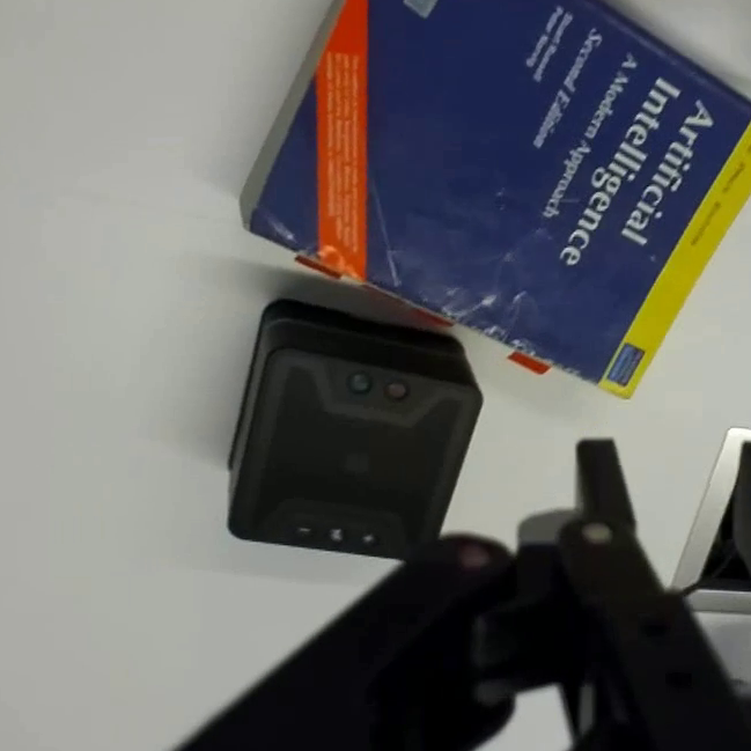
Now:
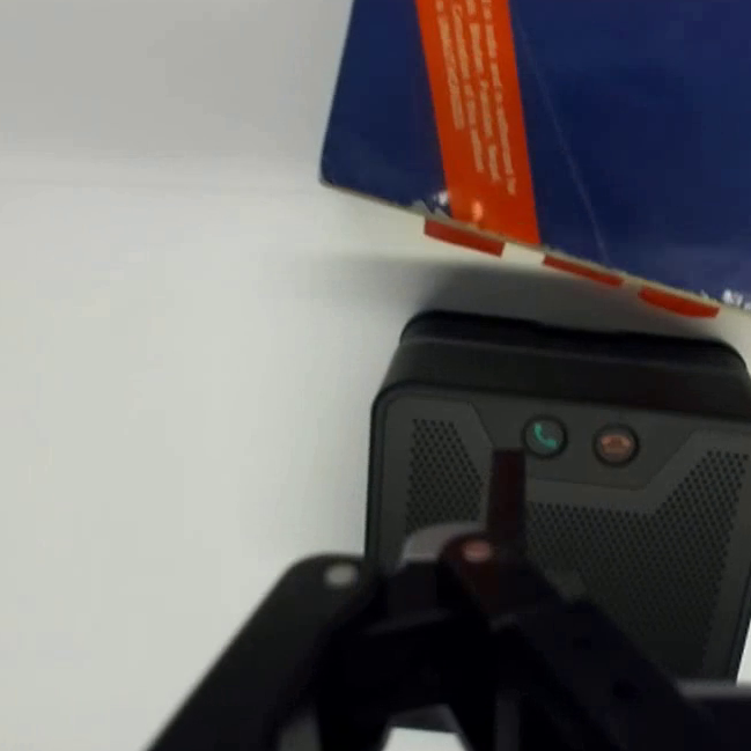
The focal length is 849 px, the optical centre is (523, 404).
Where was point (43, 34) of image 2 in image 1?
[54, 98]
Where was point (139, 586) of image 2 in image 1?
[47, 458]
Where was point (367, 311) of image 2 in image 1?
[242, 295]
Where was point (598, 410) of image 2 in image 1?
[390, 371]
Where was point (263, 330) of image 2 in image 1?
[171, 298]
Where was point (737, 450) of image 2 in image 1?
[458, 399]
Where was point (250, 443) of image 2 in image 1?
[149, 369]
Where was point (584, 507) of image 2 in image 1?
[375, 423]
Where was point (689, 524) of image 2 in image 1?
[428, 436]
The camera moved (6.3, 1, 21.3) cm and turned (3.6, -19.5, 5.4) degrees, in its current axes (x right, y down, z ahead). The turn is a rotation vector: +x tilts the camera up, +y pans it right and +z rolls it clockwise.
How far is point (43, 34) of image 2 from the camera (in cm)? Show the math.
Same point in image 1: (54, 98)
Lens distortion: small
Without the rotation = (54, 98) rotated by (-3.6, 19.5, -5.4) degrees = (367, 215)
Shift in x = 367 - 43 = 324 px
Pixels from centre = 367 - 523 = -156 px
Depth = (focal length * move right - pixels from centre * move ahead) / shift = (849 * 6.3 - (-156) * 21.3) / 324 = (5348.7 - (-3322.8)) / 324 = 8671.5 / 324 = 26.8 cm
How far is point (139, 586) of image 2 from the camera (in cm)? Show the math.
Same point in image 1: (47, 458)
Lens distortion: small
Without the rotation = (47, 458) rotated by (-3.6, 19.5, -5.4) degrees = (383, 530)
Shift in x = 383 - 139 = 244 px
Pixels from centre = 383 - 523 = -140 px
Depth = (focal length * move right - pixels from centre * move ahead) / shift = (849 * 6.3 - (-140) * 21.3) / 244 = (5348.7 - (-2982)) / 244 = 8330.7 / 244 = 34.1 cm
